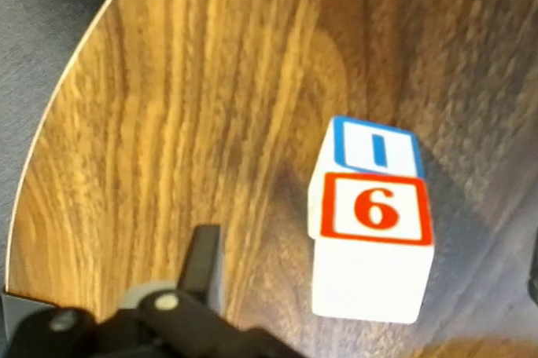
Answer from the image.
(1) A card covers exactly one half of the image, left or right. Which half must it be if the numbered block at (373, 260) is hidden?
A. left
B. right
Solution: B
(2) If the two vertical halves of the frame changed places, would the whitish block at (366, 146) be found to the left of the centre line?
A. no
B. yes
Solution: B
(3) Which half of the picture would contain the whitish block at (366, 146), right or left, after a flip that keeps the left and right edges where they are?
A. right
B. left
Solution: A
